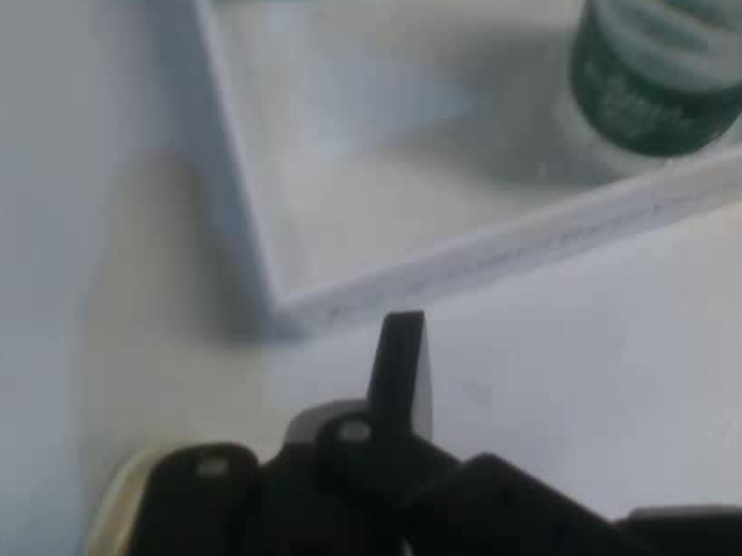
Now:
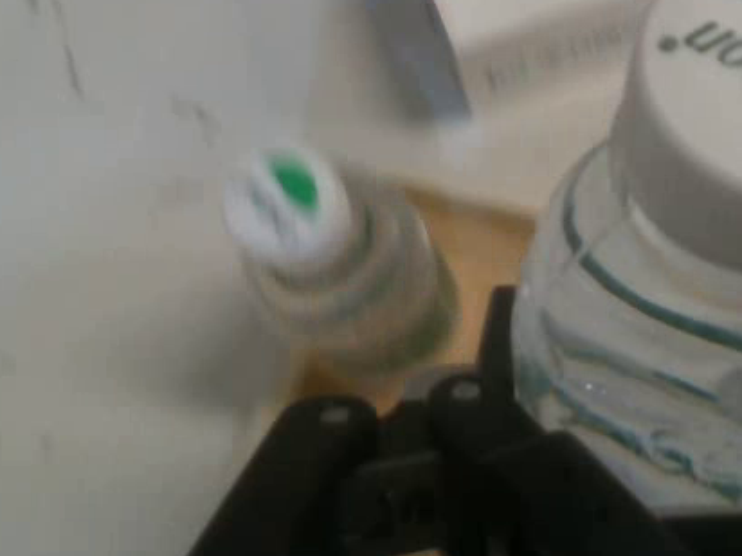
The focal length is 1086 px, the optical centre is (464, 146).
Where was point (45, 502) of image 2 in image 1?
out of view
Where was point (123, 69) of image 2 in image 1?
out of view
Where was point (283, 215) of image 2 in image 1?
out of view
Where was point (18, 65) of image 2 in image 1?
out of view
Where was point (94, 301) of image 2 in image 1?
out of view
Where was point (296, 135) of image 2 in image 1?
[77, 348]
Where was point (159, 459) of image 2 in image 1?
out of view
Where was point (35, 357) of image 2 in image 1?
out of view
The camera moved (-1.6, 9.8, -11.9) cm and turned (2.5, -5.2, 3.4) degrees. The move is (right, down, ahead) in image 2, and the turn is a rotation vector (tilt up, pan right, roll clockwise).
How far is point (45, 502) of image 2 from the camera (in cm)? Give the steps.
Same point in image 1: out of view, so can't triangulate
Depth: about 45.9 cm
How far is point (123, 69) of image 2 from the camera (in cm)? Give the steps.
Same point in image 1: out of view, so can't triangulate
Depth: about 52.3 cm
